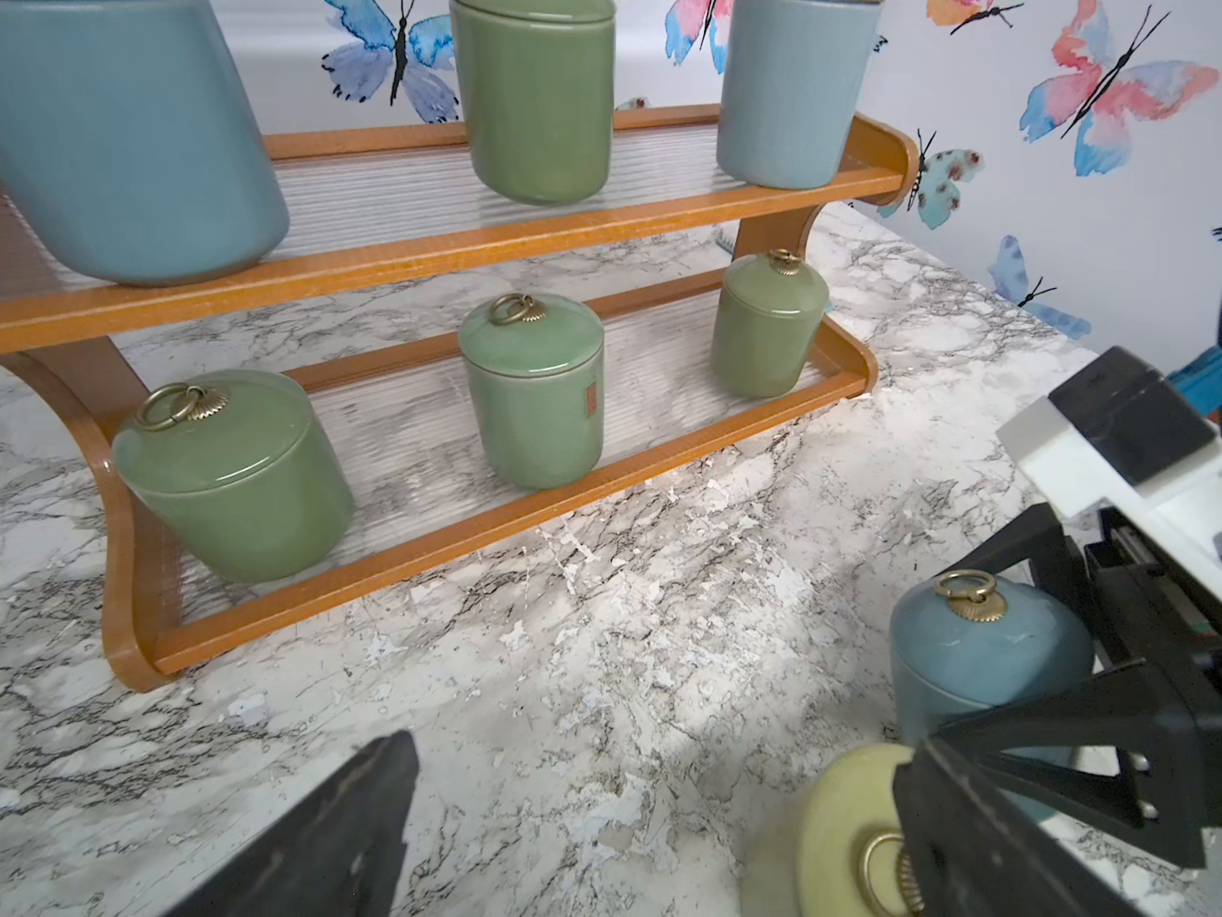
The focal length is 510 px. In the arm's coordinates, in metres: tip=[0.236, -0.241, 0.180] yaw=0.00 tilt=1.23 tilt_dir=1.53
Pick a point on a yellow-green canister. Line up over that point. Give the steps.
Yellow-green canister: pixel (224, 453)
Going straight down, the gripper lands at: (606, 890)
Gap right in the image: about -0.176 m
Gap up in the image: about 0.127 m
Image right, in the arm's axes = (cos(yaw), sin(yaw)) = (cos(0.00), sin(0.00)) = (1.000, 0.000)
Image up, in the arm's axes = (-sin(yaw), cos(yaw)) = (0.000, 1.000)
Move = gap right * image right + gap up * image up = -0.176 * (1.000, 0.000) + 0.127 * (0.000, 1.000) = (-0.176, 0.127) m
New position = tip + move = (0.236, -0.241) + (-0.176, 0.127) = (0.060, -0.114) m
Length of the move = sqrt((-0.176)^2 + 0.127^2) = 0.217 m
Lined up before moving (within 0.02 m)? 0.217 >= 0.02, so no
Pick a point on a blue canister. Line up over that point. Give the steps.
Blue canister: pixel (800, 46)
Going straight down, the gripper lands at: (606, 890)
Gap right in the image: about 0.071 m
Gap up in the image: about 0.301 m
Image right, in the arm's axes = (cos(yaw), sin(yaw)) = (cos(0.00), sin(0.00)) = (1.000, 0.000)
Image up, in the arm's axes = (-sin(yaw), cos(yaw)) = (0.000, 1.000)
Move = gap right * image right + gap up * image up = 0.071 * (1.000, 0.000) + 0.301 * (0.000, 1.000) = (0.071, 0.301) m
New position = tip + move = (0.236, -0.241) + (0.071, 0.301) = (0.307, 0.060) m
Length of the move = sqrt(0.071^2 + 0.301^2) = 0.309 m
Lined up before moving (within 0.02 m)? 0.309 >= 0.02, so no
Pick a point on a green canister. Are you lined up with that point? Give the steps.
Green canister: pixel (535, 49)
Going straight down, the gripper lands at: (606, 890)
Gap right in the image: about -0.056 m
Gap up in the image: about 0.242 m
Image right, in the arm's axes = (cos(yaw), sin(yaw)) = (cos(0.00), sin(0.00)) = (1.000, 0.000)
Image up, in the arm's axes = (-sin(yaw), cos(yaw)) = (0.000, 1.000)
Move = gap right * image right + gap up * image up = -0.056 * (1.000, 0.000) + 0.242 * (0.000, 1.000) = (-0.056, 0.242) m
New position = tip + move = (0.236, -0.241) + (-0.056, 0.242) = (0.180, 0.001) m
Length of the move = sqrt((-0.056)^2 + 0.242^2) = 0.248 m
Lined up (within 0.02 m)? 0.248 >= 0.02, so no
